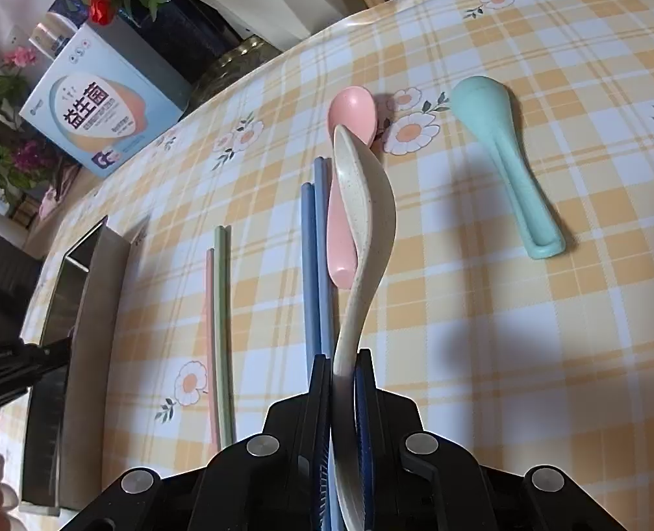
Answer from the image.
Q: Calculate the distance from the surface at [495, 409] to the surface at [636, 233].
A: 0.099m
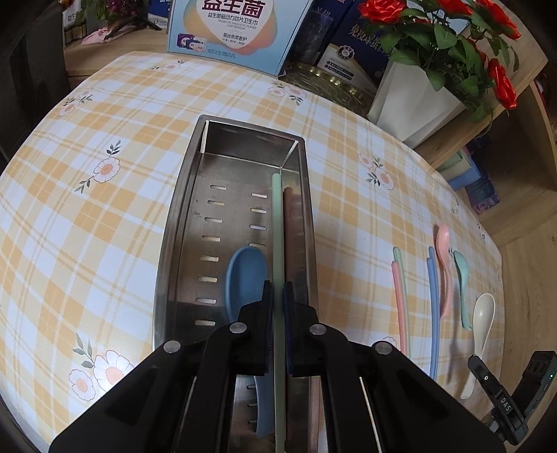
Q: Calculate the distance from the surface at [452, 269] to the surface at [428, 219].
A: 0.099m
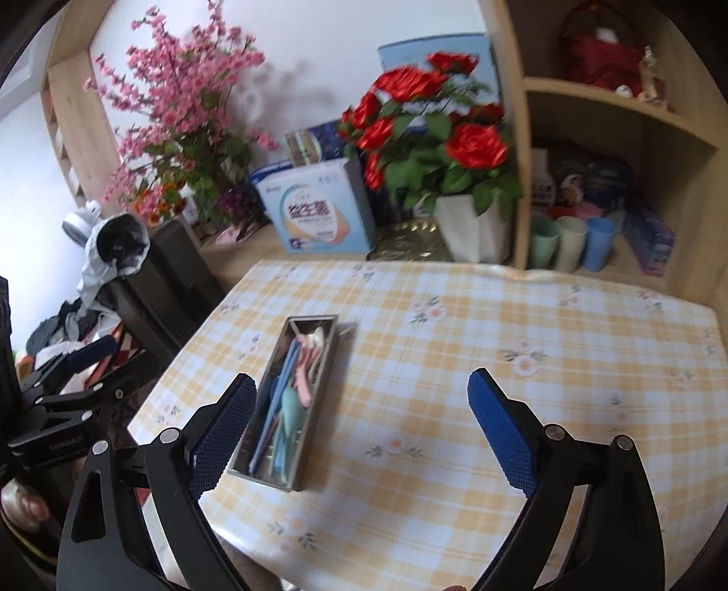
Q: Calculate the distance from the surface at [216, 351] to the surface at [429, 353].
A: 0.430m
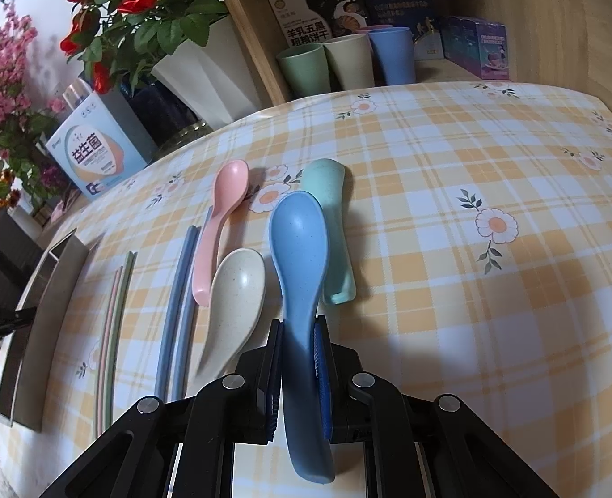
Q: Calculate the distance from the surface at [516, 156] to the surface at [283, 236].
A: 0.210m
